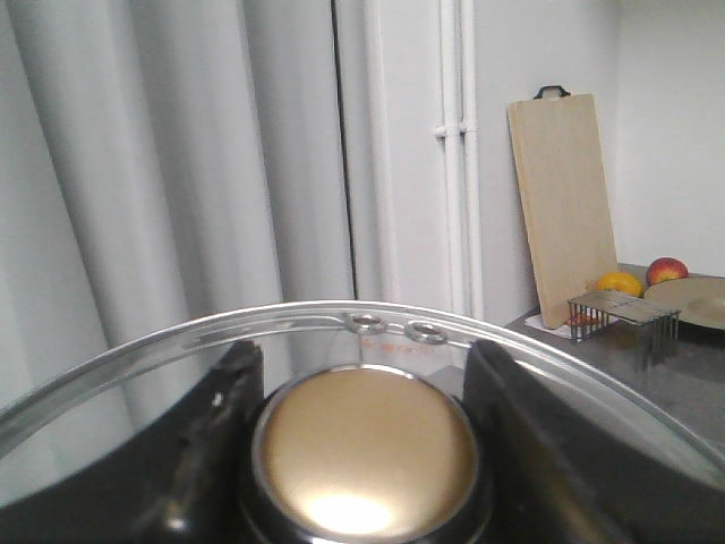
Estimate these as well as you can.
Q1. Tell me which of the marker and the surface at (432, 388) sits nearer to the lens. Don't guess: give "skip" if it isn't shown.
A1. skip

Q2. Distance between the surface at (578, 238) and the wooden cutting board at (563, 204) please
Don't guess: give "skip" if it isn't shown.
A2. 8.0 cm

